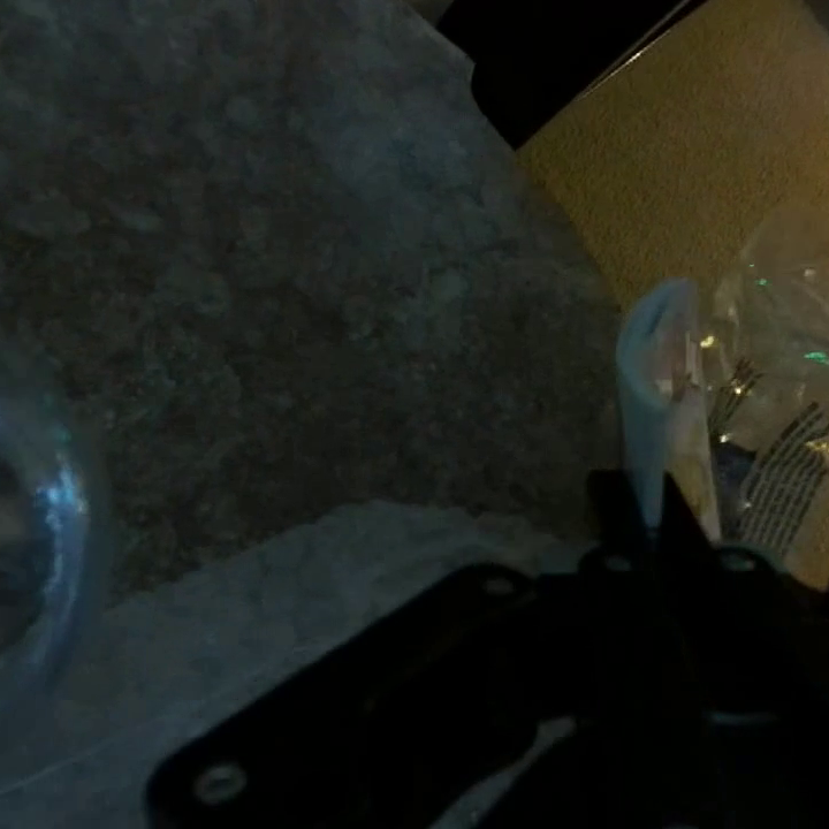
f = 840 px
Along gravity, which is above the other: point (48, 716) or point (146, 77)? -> Point (48, 716).
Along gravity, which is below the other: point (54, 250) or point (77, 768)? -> Point (54, 250).
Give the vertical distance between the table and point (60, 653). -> About 1.7 cm.
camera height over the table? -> About 25.3 cm.
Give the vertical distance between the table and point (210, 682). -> About 1.7 cm.
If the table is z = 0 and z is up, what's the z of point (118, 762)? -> About 2.3 cm.
